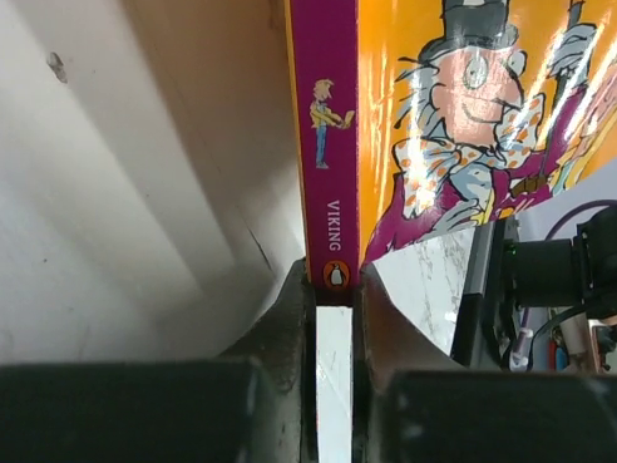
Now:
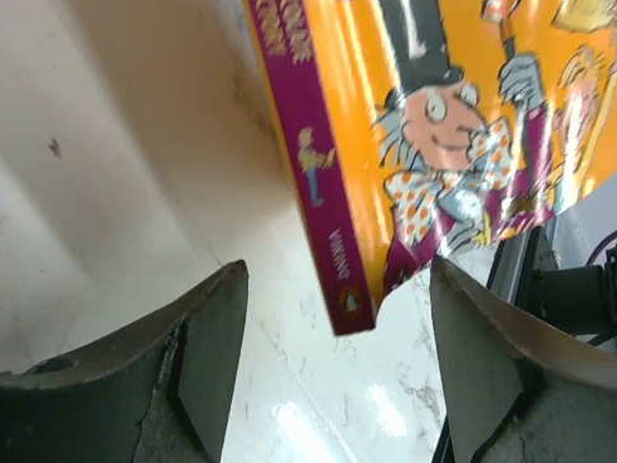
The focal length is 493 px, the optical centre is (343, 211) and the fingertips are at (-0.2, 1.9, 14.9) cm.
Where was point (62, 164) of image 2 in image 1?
[65, 91]
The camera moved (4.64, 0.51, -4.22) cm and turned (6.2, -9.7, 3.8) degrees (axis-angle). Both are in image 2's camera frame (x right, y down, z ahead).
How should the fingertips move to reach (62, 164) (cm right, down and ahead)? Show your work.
In image 1: (65, 91)
Lens distortion: small
Without the rotation = (65, 91) rotated by (-6.2, 9.7, -3.8) degrees = (165, 167)
Disparity in x = 165 - 62 = 103 px
Pixels from centre = 165 - 343 = -178 px
Depth = (focal length × move right - pixels from centre × move ahead) / disparity = (493 × 4.64 - (-178) × (-4.22)) / 103 = (2287.52 - 751.16) / 103 = 1536.36 / 103 = 14.9 cm
Right of the camera ≈ -8.6 cm
Down from the camera ≈ -1.4 cm
From the fingertips = (right, down, depth) - fingertips = (-8.6, -1.4, 14.9) - (-0.2, 1.9, 14.9) = (-8.4, -3.3, 0.0) cm
Between the fingers? no
